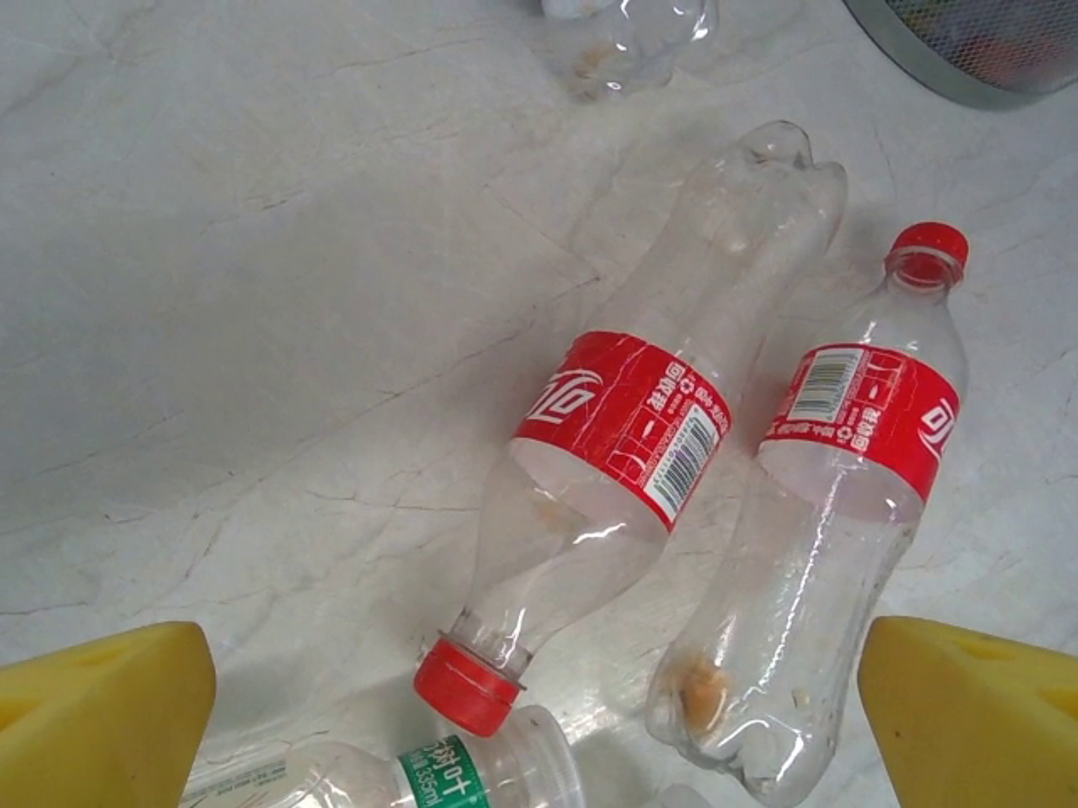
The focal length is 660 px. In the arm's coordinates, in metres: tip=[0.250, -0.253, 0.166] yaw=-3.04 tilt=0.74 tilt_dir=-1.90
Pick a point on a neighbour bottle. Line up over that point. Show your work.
Neighbour bottle: pixel (747, 697)
Going straight down, the gripper lands at: (381, 590)
Offset right in the image ≈ 0.110 m
Offset up in the image ≈ -0.034 m
Image right, in the arm's axes = (cos(yaw), sin(yaw)) = (cos(-3.04), sin(-3.04)) = (-0.995, -0.101)
Image up, in the arm's axes = (-sin(yaw), cos(yaw)) = (0.101, -0.995)
Move = offset right × image right + offset up × image up = 0.110 × (-0.995, -0.101) + (-0.034) × (0.101, -0.995) = (-0.113, 0.023) m
Target = tip + move = (0.250, -0.253) + (-0.113, 0.023) = (0.137, -0.230) m
Distance to move = √((-0.113)² + 0.023²) = 0.115 m
Already lined up (within 0.02 m)? 0.115 ≥ 0.02, so no
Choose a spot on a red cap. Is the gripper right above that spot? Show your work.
Red cap: pixel (455, 682)
Going straight down, the gripper lands at: (381, 590)
Offset right in the image ≈ 0.015 m
Offset up in the image ≈ -0.024 m
Image right, in the arm's axes = (cos(yaw), sin(yaw)) = (cos(-3.04), sin(-3.04)) = (-0.995, -0.101)
Image up, in the arm's axes = (-sin(yaw), cos(yaw)) = (0.101, -0.995)
Move = offset right × image right + offset up × image up = 0.015 × (-0.995, -0.101) + (-0.024) × (0.101, -0.995) = (-0.017, 0.022) m
Target = tip + move = (0.250, -0.253) + (-0.017, 0.022) = (0.233, -0.231) m
Distance to move = √((-0.017)² + 0.022²) = 0.028 m
Lined up (within 0.02 m)? 0.028 ≥ 0.02, so no
